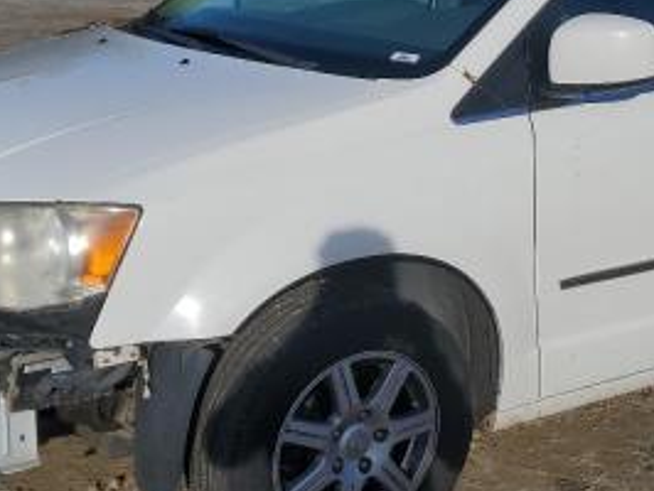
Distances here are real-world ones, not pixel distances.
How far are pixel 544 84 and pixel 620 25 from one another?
0.84 feet

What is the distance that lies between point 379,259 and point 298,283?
22 centimetres

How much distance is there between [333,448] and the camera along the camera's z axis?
3615mm

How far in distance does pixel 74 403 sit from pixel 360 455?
2.37 feet

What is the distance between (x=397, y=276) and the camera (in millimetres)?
3594

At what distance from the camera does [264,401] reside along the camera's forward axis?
135 inches

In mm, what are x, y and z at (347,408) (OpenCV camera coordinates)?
(54, 409, 3605)

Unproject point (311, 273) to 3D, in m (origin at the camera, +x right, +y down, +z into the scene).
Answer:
(-0.04, 0.07, 3.45)

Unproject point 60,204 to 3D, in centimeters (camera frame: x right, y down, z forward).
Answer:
(-60, -9, 334)

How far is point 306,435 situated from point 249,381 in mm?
259

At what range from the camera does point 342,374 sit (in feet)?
11.6

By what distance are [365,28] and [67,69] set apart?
0.86 m

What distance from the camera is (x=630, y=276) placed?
400 cm

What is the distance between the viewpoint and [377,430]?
3.66 meters

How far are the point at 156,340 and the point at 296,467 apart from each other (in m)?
0.55

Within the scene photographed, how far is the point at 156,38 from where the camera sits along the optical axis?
4.47 meters

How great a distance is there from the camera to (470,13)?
12.7 ft

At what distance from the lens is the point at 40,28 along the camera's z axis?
650 inches
